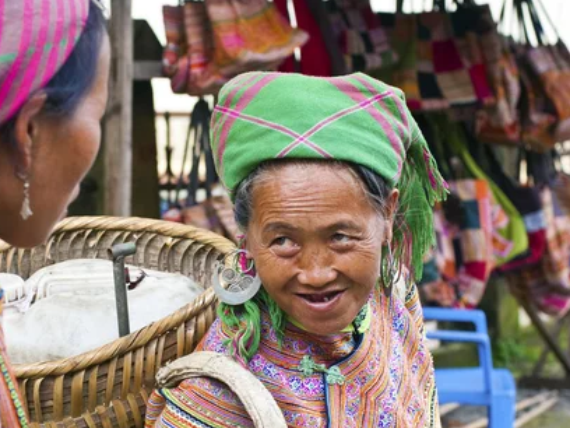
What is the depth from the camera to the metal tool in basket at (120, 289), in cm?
207.8
